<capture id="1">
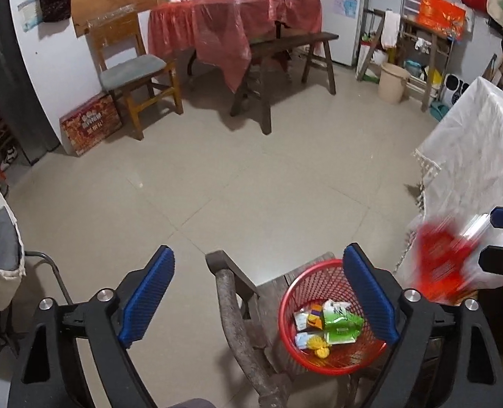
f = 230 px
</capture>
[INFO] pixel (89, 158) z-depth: 125 cm
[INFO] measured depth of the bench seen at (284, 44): 109 cm
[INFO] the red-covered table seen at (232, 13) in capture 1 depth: 82 cm
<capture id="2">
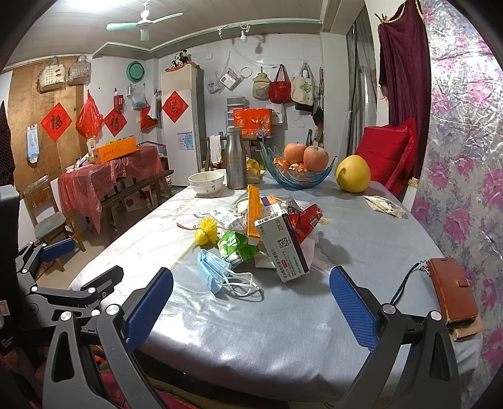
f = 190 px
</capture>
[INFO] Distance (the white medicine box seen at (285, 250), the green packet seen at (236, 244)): 10 cm
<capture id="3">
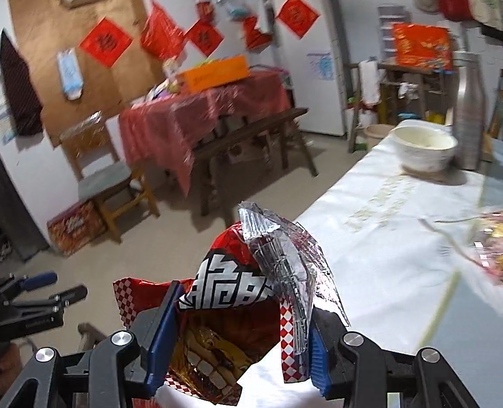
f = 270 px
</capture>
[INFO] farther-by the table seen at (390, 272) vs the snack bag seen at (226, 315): 14 cm
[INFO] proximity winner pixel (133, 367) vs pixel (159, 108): Pixel (133, 367)
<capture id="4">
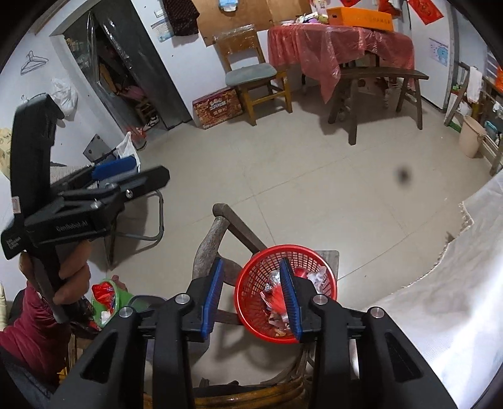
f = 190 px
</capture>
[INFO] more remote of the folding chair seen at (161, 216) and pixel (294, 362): The folding chair seen at (161, 216)
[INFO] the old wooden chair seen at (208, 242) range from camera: 39 cm
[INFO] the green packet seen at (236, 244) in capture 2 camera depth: 33 cm
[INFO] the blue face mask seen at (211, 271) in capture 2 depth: 27 cm
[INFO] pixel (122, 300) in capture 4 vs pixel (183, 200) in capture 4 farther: Pixel (183, 200) in capture 4
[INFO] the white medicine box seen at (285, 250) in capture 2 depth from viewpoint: 26 cm
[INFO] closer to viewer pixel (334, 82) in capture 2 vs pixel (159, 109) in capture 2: Pixel (334, 82) in capture 2
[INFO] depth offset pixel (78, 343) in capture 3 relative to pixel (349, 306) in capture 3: 76 cm
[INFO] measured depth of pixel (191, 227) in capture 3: 169 cm
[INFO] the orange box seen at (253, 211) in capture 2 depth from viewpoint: 30 cm
